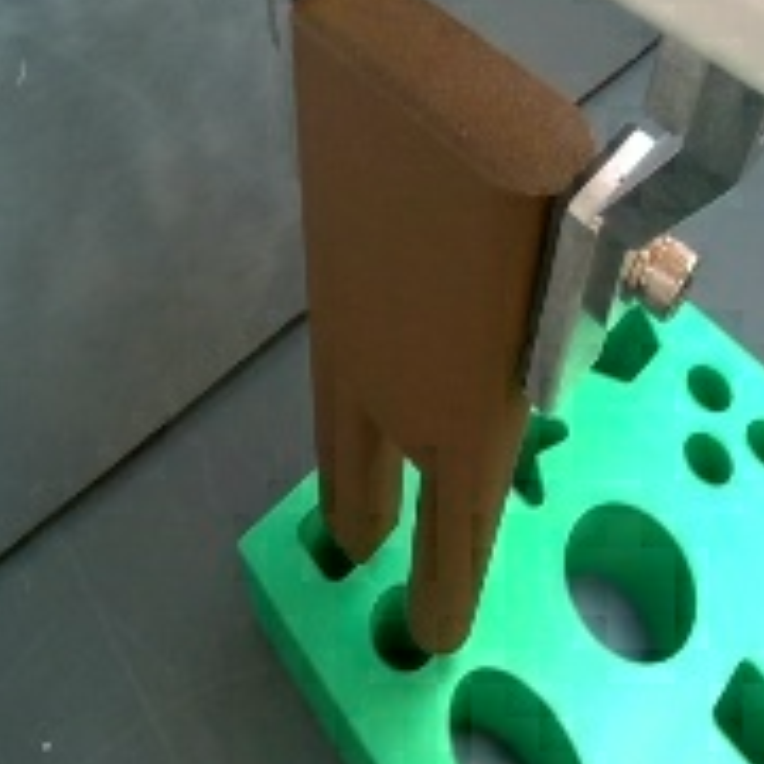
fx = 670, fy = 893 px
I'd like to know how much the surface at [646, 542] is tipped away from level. 86 deg.
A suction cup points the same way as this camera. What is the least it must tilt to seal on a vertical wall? 51 deg.
